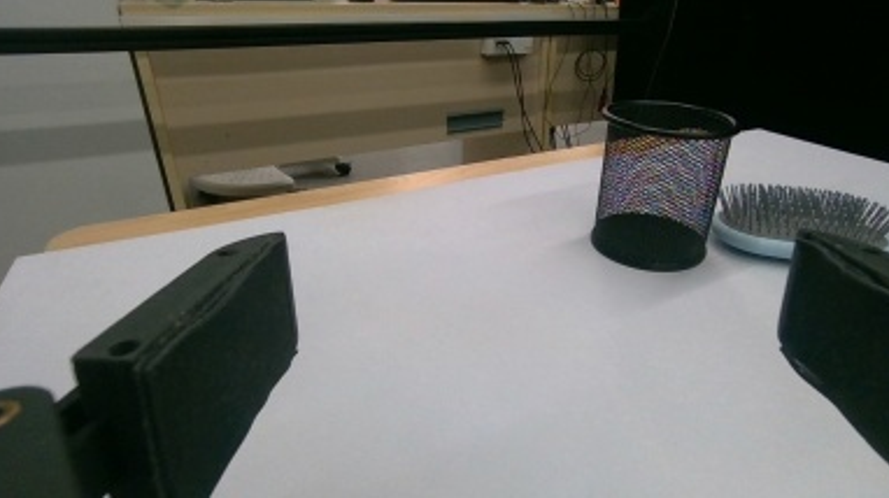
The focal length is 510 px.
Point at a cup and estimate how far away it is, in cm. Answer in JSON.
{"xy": [669, 138], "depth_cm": 30.3}
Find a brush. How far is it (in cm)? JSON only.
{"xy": [766, 212], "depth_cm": 37.7}
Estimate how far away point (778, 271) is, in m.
0.350
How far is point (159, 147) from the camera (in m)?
1.249
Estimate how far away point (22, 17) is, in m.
1.025
